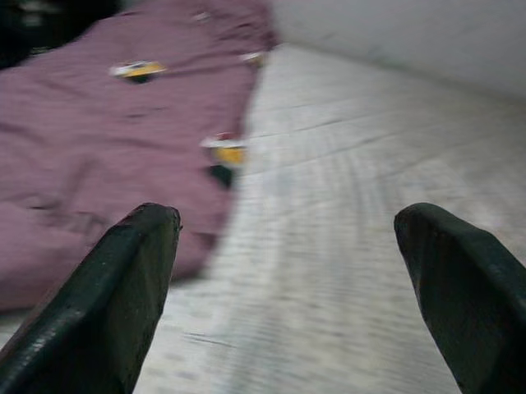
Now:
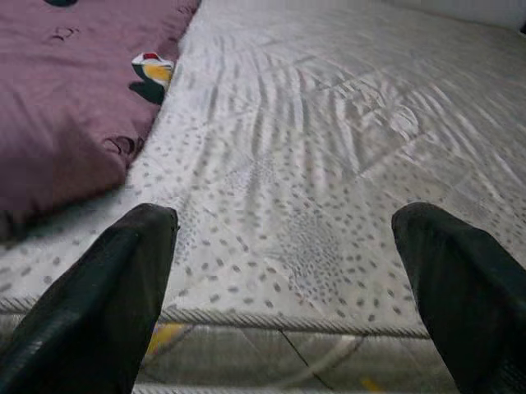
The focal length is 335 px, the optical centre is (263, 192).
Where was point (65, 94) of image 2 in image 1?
[145, 181]
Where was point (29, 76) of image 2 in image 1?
[110, 159]
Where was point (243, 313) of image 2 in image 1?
out of view
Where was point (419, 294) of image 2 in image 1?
on the gripper
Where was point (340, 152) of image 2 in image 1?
hidden
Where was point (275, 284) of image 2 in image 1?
out of view
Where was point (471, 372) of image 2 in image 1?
on the gripper
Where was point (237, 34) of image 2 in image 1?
[300, 111]
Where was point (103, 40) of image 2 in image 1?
[178, 119]
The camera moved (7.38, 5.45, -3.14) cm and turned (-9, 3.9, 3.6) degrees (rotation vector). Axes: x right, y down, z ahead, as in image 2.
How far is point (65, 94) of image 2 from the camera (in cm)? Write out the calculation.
Same point in image 1: (145, 181)
Lens distortion: small
Without the rotation = (145, 181) rotated by (9, -3.9, -3.6) degrees = (114, 135)
Disparity in x = 114 - 65 = 49 px
Pixels from centre = 114 - 263 = -149 px
Depth = (focal length · move right - pixels from centre · move ahead) / disparity = (335 · 7.38 - (-149) · (-3.14)) / 49 = (2472.3 - 467.86) / 49 = 2004.44 / 49 = 40.9 cm
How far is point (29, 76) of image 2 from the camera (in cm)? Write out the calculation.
Same point in image 1: (110, 159)
Lens distortion: small
Without the rotation = (110, 159) rotated by (9, -3.9, -3.6) degrees = (73, 114)
Disparity in x = 73 - 29 = 44 px
Pixels from centre = 73 - 263 = -190 px
Depth = (focal length · move right - pixels from centre · move ahead) / disparity = (335 · 7.38 - (-190) · (-3.14)) / 44 = (2472.3 - 596.6) / 44 = 1875.7 / 44 = 42.6 cm
